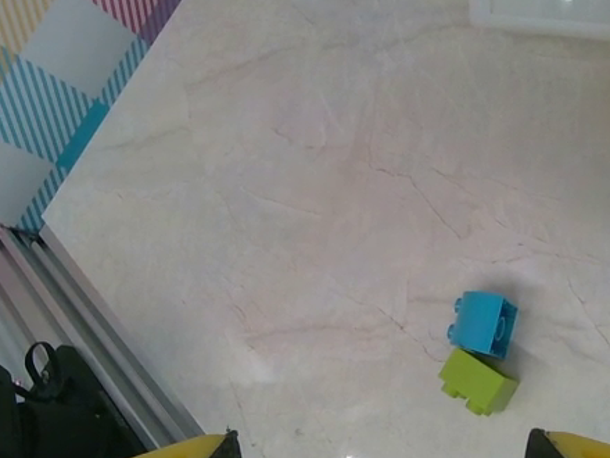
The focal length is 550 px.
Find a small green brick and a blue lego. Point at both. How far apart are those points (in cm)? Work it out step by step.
Small green brick: pixel (467, 378), depth ≈ 28.2 cm
Blue lego: pixel (483, 326), depth ≈ 28.8 cm
Difference in the image plane ≈ 2.7 cm
Depth difference = 28.8 − 28.2 = 0.6 cm
Total distance = √(difference in the image plane² + depth difference²) = √(2.7² + 0.6²) = 2.8 cm
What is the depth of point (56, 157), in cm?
61.4
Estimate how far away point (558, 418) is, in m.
0.29
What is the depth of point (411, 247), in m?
0.36
